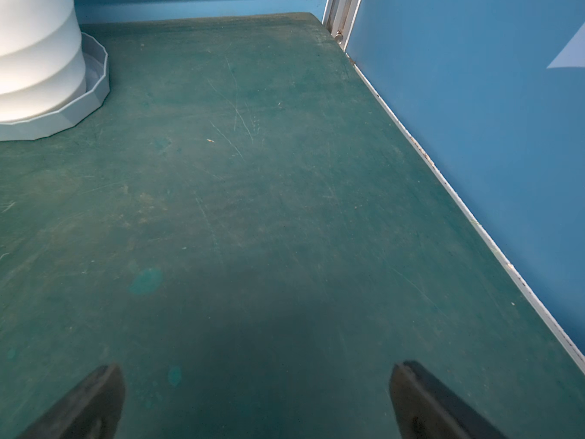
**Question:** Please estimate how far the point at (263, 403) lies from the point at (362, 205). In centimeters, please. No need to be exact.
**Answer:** About 16cm

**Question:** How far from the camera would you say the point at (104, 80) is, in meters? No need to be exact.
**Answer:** About 0.24m

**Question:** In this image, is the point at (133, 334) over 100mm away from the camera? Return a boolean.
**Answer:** True

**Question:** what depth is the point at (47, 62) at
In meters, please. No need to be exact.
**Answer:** About 0.18m

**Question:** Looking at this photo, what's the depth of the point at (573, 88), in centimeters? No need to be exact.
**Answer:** About 25cm

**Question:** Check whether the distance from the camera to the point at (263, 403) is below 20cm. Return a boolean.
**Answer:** True

